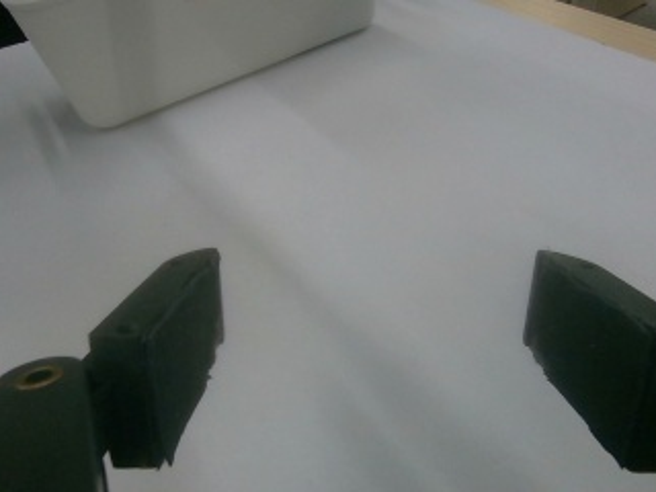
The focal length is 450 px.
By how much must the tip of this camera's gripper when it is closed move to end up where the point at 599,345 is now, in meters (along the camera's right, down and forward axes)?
(0.037, 0.011, -0.036)

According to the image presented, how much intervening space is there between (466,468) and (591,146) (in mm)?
212

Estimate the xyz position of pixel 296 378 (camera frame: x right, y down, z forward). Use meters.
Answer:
(-0.014, 0.057, 0.192)

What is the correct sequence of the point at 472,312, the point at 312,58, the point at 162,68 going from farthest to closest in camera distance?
the point at 312,58
the point at 162,68
the point at 472,312

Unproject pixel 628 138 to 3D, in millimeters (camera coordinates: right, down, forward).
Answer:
(188, -67, 275)

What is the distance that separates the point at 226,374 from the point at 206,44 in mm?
250

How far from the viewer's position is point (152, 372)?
0.067 meters

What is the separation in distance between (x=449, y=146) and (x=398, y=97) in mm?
68

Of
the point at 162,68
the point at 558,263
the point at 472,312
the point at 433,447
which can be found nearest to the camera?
the point at 558,263

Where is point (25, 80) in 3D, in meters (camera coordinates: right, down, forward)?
(-0.269, -0.147, 0.397)

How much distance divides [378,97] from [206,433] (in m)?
0.254

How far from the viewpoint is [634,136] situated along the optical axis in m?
0.275

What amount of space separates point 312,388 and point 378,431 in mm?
32

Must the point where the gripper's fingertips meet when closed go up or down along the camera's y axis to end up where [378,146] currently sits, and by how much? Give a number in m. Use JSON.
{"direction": "up", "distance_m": 0.071}

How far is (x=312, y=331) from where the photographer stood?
20.6cm

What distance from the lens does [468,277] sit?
21.7 cm

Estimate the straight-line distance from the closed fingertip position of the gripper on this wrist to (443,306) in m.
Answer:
0.108

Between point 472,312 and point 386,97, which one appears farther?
point 386,97

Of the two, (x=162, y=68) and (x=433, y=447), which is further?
(x=162, y=68)

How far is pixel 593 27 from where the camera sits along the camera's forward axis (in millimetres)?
416

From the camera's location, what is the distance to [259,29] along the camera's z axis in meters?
0.345

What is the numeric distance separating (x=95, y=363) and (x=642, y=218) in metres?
0.261

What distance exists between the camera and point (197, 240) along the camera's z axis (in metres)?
0.251

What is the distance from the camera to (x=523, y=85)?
32.4cm

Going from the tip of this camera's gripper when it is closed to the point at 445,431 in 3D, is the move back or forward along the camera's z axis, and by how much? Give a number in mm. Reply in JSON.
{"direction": "forward", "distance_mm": 59}

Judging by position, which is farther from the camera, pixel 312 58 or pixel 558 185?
pixel 312 58

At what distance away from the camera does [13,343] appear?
8.55 inches
